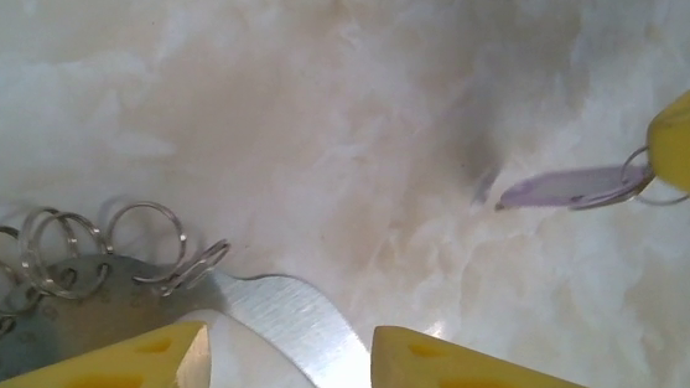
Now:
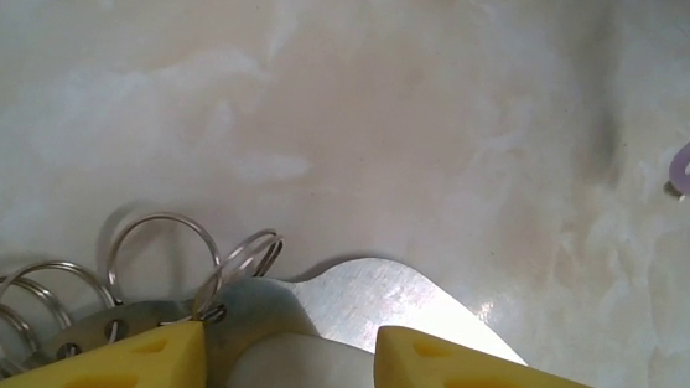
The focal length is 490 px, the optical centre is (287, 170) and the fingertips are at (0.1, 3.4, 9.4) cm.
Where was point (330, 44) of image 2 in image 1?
[210, 57]
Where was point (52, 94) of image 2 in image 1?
out of view
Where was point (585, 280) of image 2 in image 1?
[403, 270]
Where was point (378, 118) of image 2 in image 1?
[241, 119]
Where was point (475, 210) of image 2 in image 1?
[313, 201]
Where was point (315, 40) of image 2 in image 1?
[197, 53]
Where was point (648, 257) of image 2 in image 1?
[466, 258]
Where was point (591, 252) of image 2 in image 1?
[413, 248]
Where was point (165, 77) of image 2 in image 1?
[68, 69]
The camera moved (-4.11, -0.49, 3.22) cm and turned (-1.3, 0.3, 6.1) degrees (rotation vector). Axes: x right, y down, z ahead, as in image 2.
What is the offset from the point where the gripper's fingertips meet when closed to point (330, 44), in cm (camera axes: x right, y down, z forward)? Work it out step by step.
Same point in image 1: (210, 57)
Lens distortion: small
Corrected for the turn = (210, 57) rotated by (1.3, -0.3, -6.1) degrees = (195, 54)
Parallax in x = 195 − 330 = -135 px
Pixels from centre = 195 − 287 = -92 px
Depth = (focal length × move right − pixels from centre × move ahead) ÷ parallax = (490 × (-4.11) − (-92) × 3.22) ÷ (-135) = (-2013.9 − (-296.24)) ÷ (-135) = -1717.66 ÷ (-135) = 12.7 cm
Right of the camera = (x − centre x) × depth ÷ focal length = (330 − 287) × 12.7 ÷ 490 = 1.1 cm
Down from the camera = (y − centre y) × depth ÷ focal length = (44 − 170) × 12.7 ÷ 490 = -3.3 cm
From the fingertips = (right, down, depth) − fingertips = (1.1, -3.3, 12.7) − (0.1, 3.4, 9.4) = (1.0, -6.7, 3.3) cm
Would the fingertips close on that exact spot? no
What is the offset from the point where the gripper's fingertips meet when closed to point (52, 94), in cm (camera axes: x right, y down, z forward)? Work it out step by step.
Same point in image 1: out of view, so can't triangulate
Depth ≈ 10.3 cm
Right of the camera = (x − centre x) × depth ÷ focal length = (52 − 287) × 10.3 ÷ 490 = -4.9 cm
Down from the camera = (y − centre y) × depth ÷ focal length = (94 − 170) × 10.3 ÷ 490 = -1.6 cm
From the fingertips = (right, down, depth) − fingertips = (-4.9, -1.6, 10.3) − (0.1, 3.4, 9.4) = (-5.0, -5.0, 0.9) cm
Would the fingertips close on that exact spot? no
